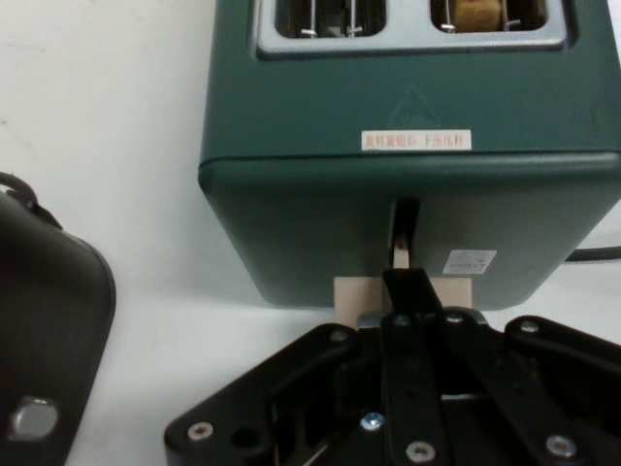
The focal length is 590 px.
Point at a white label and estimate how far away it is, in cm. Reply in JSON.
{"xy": [416, 140], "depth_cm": 16.4}
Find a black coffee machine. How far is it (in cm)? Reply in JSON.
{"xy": [44, 319], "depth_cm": 25.7}
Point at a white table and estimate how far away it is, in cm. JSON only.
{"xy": [106, 116], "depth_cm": 36.8}
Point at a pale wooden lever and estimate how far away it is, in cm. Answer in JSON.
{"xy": [401, 255], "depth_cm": 20.5}
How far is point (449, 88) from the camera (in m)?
0.168
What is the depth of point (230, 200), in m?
0.177
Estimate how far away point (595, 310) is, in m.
0.299
